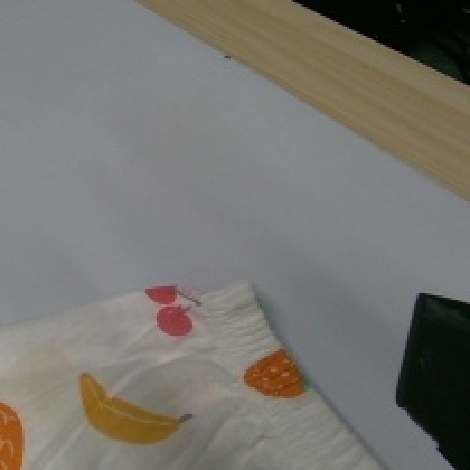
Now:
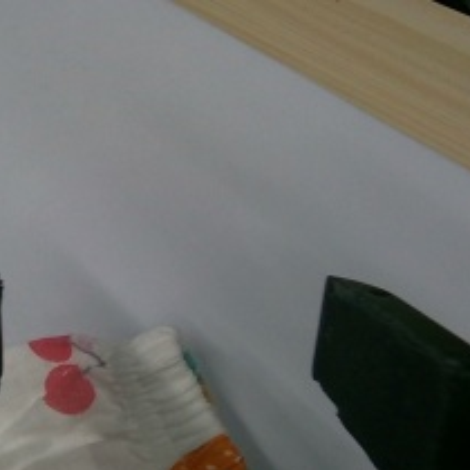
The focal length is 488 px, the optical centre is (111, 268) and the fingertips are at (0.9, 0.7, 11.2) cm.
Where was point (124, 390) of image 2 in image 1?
[214, 322]
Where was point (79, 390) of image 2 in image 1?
[182, 322]
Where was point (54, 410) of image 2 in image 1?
[164, 334]
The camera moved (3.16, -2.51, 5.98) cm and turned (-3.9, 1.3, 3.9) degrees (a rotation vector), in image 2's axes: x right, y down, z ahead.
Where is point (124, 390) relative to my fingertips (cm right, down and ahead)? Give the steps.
Same point in image 1: (214, 322)
Lens distortion: small
Corrected for the turn = (214, 322) rotated by (3.9, -1.3, -3.9) degrees = (204, 282)
Shift in y = 282 - 390 = -108 px
Pixels from centre = 282 - 268 = 14 px
Depth = (focal length · move down - pixels from centre · move ahead) / shift = (488 · (-2.51) - 14 · 5.98) / (-108) = (-1224.88 - 83.72) / (-108) = -1308.6 / (-108) = 12.1 cm
Right of the camera = (x - centre x) · depth / focal length = (124 - 111) · 12.1 / 488 = 0.3 cm
Down from the camera = (y - centre y) · depth / focal length = (390 - 268) · 12.1 / 488 = 3.0 cm
From the fingertips = (right, down, depth) - fingertips = (0.3, 3.0, 12.1) - (0.9, 0.7, 11.2) = (-0.6, 2.3, 0.9) cm
Is that point where the fingertips would close? no
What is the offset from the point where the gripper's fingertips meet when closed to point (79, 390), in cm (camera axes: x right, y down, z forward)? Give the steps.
Same point in image 1: (182, 322)
Lens distortion: small
Corrected for the turn = (182, 322) rotated by (3.9, -1.3, -3.9) degrees = (173, 284)
Shift in y = 284 - 390 = -106 px
Pixels from centre = 284 - 268 = 16 px
Depth = (focal length · move down - pixels from centre · move ahead) / shift = (488 · (-2.51) - 16 · 5.98) / (-106) = (-1224.88 - 95.68) / (-106) = -1320.56 / (-106) = 12.5 cm
Right of the camera = (x - centre x) · depth / focal length = (79 - 111) · 12.5 / 488 = -0.8 cm
Down from the camera = (y - centre y) · depth / focal length = (390 - 268) · 12.5 / 488 = 3.1 cm
From the fingertips = (right, down, depth) - fingertips = (-0.8, 3.1, 12.5) - (0.9, 0.7, 11.2) = (-1.7, 2.4, 1.3) cm
Is that point where the fingertips would close? no
